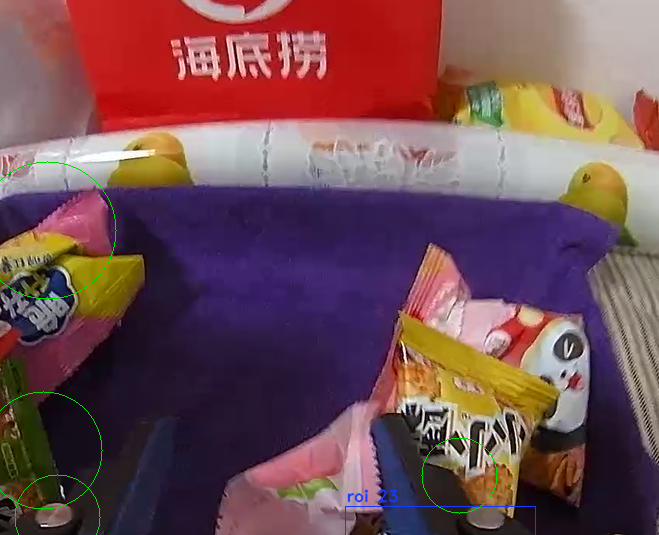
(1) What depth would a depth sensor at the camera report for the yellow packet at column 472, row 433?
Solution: 11.5 centimetres
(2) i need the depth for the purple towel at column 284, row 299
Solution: 23.4 centimetres
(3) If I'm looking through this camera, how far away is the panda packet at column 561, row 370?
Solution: 14.8 centimetres
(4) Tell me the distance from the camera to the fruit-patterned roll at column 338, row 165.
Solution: 24.4 centimetres
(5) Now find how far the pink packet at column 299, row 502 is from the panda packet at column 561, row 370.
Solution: 9.7 centimetres
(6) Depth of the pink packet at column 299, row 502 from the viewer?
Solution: 11.3 centimetres
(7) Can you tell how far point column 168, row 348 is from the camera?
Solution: 21.1 centimetres
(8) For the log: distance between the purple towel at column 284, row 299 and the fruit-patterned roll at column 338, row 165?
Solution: 7.4 centimetres
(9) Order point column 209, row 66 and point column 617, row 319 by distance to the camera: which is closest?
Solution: point column 617, row 319
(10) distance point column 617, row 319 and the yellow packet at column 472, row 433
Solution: 17.0 centimetres
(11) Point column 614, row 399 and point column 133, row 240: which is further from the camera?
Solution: point column 133, row 240
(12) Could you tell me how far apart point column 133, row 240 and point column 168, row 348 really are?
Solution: 7.8 centimetres
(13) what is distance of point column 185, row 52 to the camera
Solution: 26.2 centimetres
